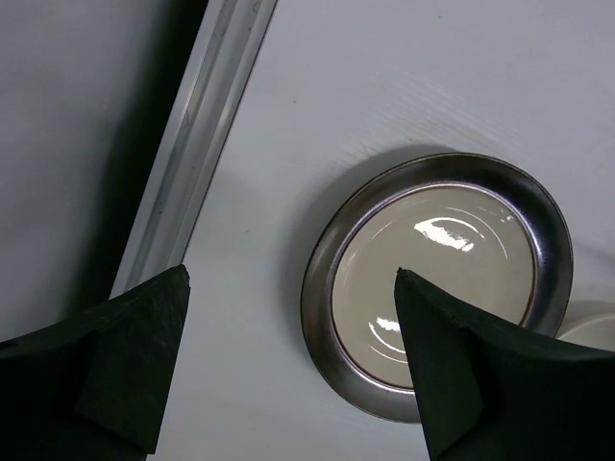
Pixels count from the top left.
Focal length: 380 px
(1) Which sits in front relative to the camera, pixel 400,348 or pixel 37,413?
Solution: pixel 37,413
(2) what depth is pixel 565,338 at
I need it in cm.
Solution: 34.9
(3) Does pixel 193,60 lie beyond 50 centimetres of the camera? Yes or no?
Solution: No
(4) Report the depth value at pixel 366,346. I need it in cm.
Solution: 30.8
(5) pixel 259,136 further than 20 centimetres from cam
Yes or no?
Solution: Yes
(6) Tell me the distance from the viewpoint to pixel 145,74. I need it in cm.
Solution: 28.3
